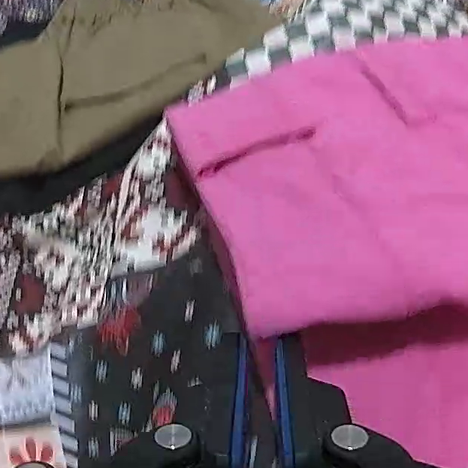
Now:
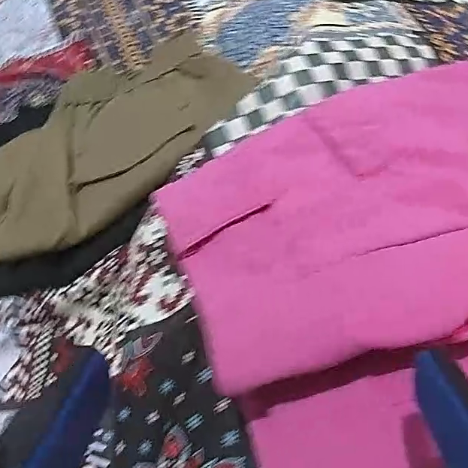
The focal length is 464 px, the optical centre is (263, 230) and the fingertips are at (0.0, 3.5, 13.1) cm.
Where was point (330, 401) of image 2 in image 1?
[373, 371]
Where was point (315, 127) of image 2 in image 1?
[358, 65]
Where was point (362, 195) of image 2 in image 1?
[412, 142]
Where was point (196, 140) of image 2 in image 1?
[209, 69]
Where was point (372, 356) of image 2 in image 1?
[432, 317]
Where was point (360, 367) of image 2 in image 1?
[409, 333]
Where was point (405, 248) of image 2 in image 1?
[461, 201]
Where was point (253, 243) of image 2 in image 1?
[291, 171]
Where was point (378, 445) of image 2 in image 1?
[428, 434]
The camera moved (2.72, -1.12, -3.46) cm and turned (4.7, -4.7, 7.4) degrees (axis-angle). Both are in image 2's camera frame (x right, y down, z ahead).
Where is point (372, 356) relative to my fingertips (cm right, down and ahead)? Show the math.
Match in image 1: (432, 317)
Lens distortion: noticeable, but triangulation still works here
Corrected for the turn = (432, 317) rotated by (-4.7, 4.7, -7.4) degrees = (493, 334)
Parallax in x = 493 - 372 = 121 px
Pixels from centre = 493 - 263 = 230 px
Depth = (focal length * move right - pixels from centre * move ahead) / parallax = (464 * 2.72 - 230 * (-3.46)) / 121 = (1262.08 - (-795.8)) / 121 = 2057.88 / 121 = 17.0 cm
Right of the camera ≈ 4.2 cm
Down from the camera ≈ 4.8 cm
Offset = (right, down, depth) - fingertips = (4.2, 4.8, 17.0) - (0.0, 3.5, 13.1) = (4.2, 1.3, 3.9) cm
Between the fingers? no
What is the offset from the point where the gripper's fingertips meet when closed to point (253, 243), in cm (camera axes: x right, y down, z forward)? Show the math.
Match in image 1: (291, 171)
Lens distortion: small
Corrected for the turn = (291, 171) rotated by (-4.7, 4.7, -7.4) degrees = (324, 203)
Parallax in x = 324 - 253 = 71 px
Pixels from centre = 324 - 263 = 61 px
Depth = (focal length * move right - pixels from centre * move ahead) / parallax = (464 * 2.72 - 61 * (-3.46)) / 71 = (1262.08 - (-211.06)) / 71 = 1473.14 / 71 = 20.7 cm
Right of the camera = (x - centre x) * depth / focal length = (253 - 263) * 20.7 / 464 = -0.4 cm
Down from the camera = (y - centre y) * depth / focal length = (243 - 230) * 20.7 / 464 = 0.6 cm
Offset = (right, down, depth) - fingertips = (-0.4, 0.6, 20.7) - (0.0, 3.5, 13.1) = (-0.4, -2.9, 7.6) cm
Between the fingers? no
